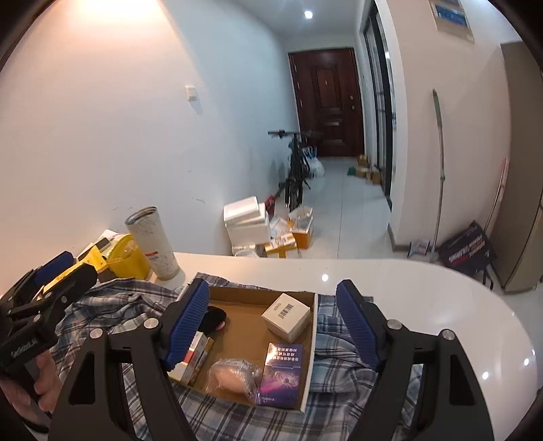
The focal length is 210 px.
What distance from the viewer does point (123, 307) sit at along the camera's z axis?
33.0 cm

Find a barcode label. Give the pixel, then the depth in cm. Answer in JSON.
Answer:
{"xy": [285, 310], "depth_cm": 28.0}

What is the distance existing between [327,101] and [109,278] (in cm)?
395.9

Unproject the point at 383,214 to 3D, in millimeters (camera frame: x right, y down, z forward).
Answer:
(1144, -119, 1897)

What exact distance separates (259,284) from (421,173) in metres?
1.248

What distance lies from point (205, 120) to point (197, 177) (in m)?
0.401

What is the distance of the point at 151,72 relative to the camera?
2.323 ft

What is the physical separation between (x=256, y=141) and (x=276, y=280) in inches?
71.73

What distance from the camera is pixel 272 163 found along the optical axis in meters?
2.404

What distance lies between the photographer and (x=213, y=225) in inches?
54.98

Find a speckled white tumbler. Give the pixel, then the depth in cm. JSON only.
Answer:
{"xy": [152, 240], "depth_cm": 39.8}

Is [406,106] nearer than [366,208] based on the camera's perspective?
Yes

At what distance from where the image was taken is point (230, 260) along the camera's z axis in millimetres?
492

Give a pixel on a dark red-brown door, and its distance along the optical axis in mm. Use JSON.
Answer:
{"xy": [327, 101], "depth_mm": 3203}

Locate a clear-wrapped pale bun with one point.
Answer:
(231,373)

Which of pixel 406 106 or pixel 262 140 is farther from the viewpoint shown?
pixel 262 140

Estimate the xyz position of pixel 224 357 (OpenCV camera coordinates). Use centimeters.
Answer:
(-7.1, 20.1, 27.0)

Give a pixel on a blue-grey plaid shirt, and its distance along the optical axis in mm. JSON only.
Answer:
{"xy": [112, 305], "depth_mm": 322}

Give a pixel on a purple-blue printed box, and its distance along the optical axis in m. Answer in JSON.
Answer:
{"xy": [282, 373], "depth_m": 0.222}

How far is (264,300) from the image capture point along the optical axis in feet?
1.108

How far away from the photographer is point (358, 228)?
5.874 feet

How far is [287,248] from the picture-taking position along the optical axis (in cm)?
146.2

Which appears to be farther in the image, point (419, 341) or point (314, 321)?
point (314, 321)
